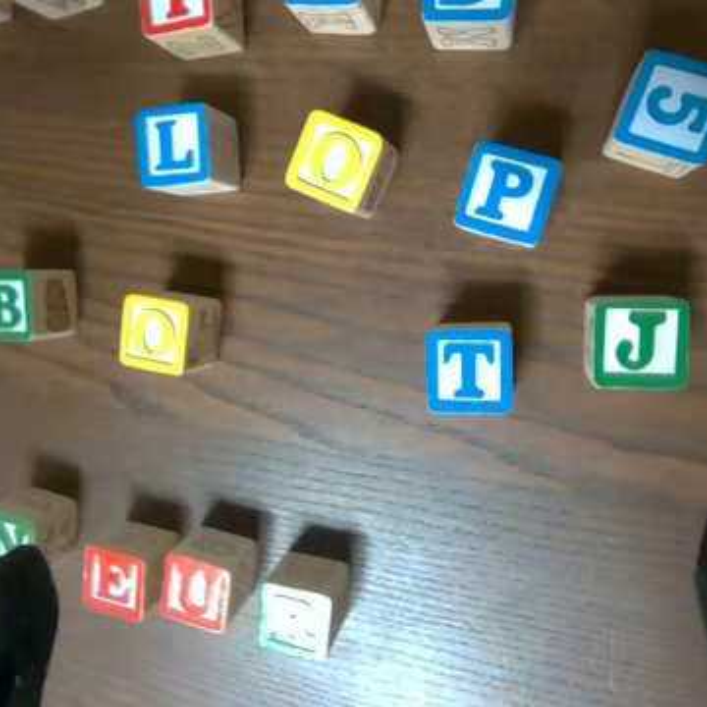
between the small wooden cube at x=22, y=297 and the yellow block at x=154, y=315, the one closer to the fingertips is the yellow block.
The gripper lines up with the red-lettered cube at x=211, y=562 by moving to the left.
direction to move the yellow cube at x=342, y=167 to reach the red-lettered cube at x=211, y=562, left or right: left
